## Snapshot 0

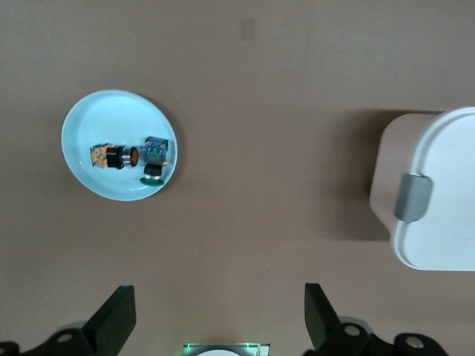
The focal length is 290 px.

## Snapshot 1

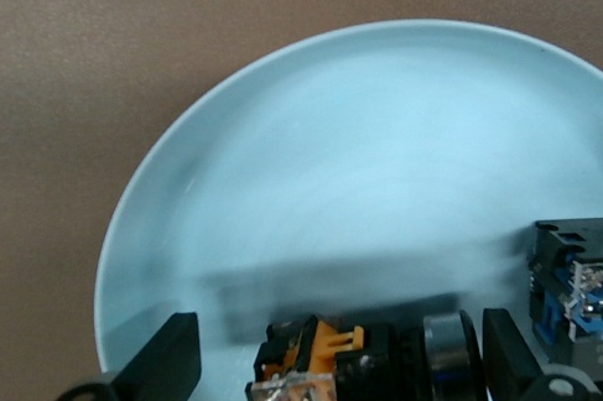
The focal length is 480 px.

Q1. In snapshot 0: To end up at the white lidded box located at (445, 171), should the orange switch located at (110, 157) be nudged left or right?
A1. Right

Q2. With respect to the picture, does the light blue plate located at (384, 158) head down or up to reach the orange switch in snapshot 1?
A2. Down

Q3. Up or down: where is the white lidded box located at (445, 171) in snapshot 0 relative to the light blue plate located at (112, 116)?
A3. Down

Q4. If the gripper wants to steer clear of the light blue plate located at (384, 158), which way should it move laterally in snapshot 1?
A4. Left

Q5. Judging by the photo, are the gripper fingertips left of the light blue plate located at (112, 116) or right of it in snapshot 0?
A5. Right

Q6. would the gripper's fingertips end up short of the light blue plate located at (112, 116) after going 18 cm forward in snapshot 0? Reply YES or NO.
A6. YES

